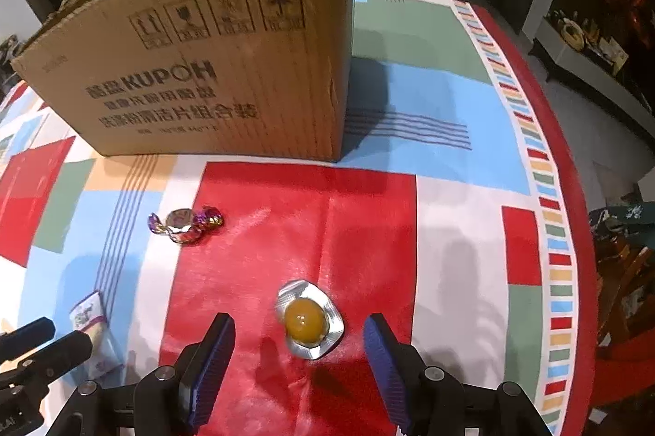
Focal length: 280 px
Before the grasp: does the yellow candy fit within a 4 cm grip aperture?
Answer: yep
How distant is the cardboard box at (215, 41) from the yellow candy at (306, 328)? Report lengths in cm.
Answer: 15.2
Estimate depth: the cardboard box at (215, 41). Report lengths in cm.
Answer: 10.1
